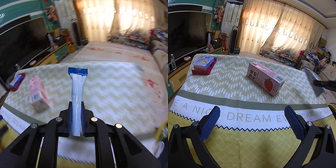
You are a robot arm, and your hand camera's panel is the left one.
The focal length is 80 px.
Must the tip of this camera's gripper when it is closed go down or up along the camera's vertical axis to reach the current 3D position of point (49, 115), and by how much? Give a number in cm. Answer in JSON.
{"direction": "down", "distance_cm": 5.1}

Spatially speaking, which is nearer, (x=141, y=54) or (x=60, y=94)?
(x=60, y=94)

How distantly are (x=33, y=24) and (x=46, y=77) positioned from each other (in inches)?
68.43

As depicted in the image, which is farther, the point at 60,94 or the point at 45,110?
the point at 60,94

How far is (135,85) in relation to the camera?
0.712 ft

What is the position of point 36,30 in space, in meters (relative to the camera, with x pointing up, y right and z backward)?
(1.206, -1.011, -1.225)

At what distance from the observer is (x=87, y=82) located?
26.5 cm

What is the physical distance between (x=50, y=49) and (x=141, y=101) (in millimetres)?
1923

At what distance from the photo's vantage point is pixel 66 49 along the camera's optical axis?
75.29 inches

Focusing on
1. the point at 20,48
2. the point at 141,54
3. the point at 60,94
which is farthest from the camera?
the point at 141,54

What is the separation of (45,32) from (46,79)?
1852 millimetres

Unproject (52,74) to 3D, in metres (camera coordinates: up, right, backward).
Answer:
(0.039, -0.130, -0.311)

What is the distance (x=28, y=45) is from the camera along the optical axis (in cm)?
121.6

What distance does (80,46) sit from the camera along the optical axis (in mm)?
2222

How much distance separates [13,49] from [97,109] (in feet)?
5.49

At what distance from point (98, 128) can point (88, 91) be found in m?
0.17

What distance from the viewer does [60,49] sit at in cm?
171.2

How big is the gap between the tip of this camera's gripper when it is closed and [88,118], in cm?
4.7

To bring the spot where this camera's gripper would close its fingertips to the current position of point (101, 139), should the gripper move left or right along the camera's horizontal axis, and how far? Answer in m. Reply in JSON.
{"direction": "right", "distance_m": 0.028}

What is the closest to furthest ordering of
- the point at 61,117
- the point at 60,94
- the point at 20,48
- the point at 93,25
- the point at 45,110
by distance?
the point at 61,117 → the point at 45,110 → the point at 60,94 → the point at 20,48 → the point at 93,25

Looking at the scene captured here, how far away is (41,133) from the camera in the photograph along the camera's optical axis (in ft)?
0.20

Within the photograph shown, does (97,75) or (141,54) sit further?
(141,54)

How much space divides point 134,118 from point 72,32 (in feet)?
8.06

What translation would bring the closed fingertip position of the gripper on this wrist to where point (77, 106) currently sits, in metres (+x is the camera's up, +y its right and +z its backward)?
(0.005, 0.003, 0.016)

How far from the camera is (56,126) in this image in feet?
0.22

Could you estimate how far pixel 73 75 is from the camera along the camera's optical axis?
0.14 meters

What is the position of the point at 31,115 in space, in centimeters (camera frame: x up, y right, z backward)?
(-10.1, -16.3, -19.9)
